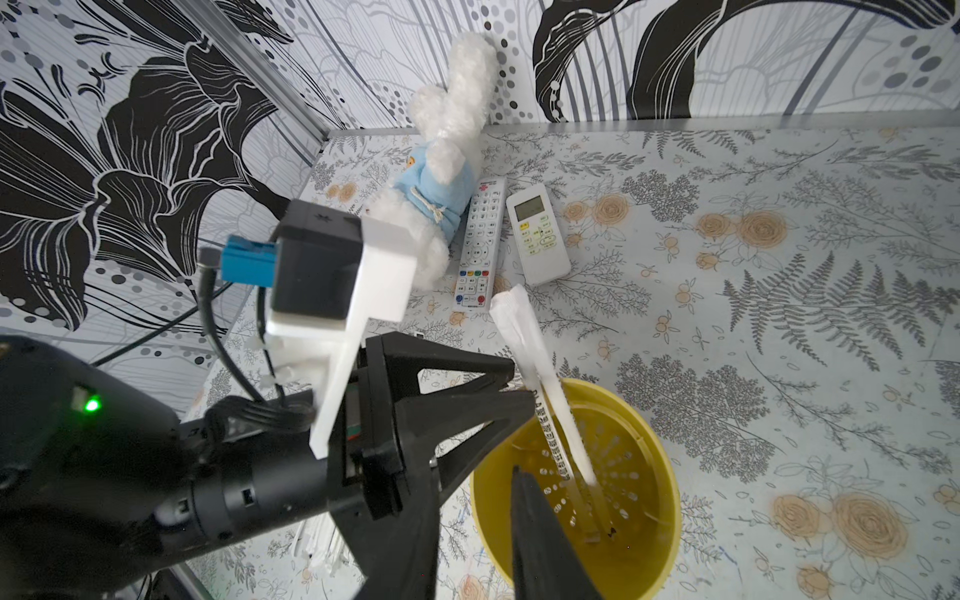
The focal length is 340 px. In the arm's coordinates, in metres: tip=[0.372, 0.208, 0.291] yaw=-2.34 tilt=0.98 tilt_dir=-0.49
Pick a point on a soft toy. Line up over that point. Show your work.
Soft toy: pixel (425, 201)
Where the gripper would land: (565, 485)
Error right in the image ≈ -0.138 m
Error up in the image ≈ 0.282 m
Image right, in the arm's axes = (cos(yaw), sin(yaw)) = (cos(-2.34), sin(-2.34)) = (-0.696, -0.718)
Image up, in the arm's axes = (-sin(yaw), cos(yaw)) = (0.718, -0.696)
Move = error right × image right + error up × image up = -0.138 × (-0.696, -0.718) + 0.282 × (0.718, -0.696) = (0.299, -0.097) m
Goal = tip + move = (0.372, 0.208) + (0.299, -0.097) = (0.671, 0.111) m
Distance to move = √(0.299² + (-0.097)²) = 0.314 m
Lined up before moving (within 0.02 m)? 0.314 ≥ 0.02, so no
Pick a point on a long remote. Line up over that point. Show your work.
Long remote: pixel (481, 240)
Where the gripper would land: (565, 485)
Error right in the image ≈ -0.093 m
Error up in the image ≈ 0.262 m
Image right, in the arm's axes = (cos(yaw), sin(yaw)) = (cos(-2.34), sin(-2.34)) = (-0.696, -0.718)
Image up, in the arm's axes = (-sin(yaw), cos(yaw)) = (0.718, -0.696)
Move = error right × image right + error up × image up = -0.093 × (-0.696, -0.718) + 0.262 × (0.718, -0.696) = (0.253, -0.116) m
Goal = tip + move = (0.372, 0.208) + (0.253, -0.116) = (0.625, 0.092) m
Distance to move = √(0.253² + (-0.116)²) = 0.278 m
Lined up before moving (within 0.02 m)? 0.278 ≥ 0.02, so no
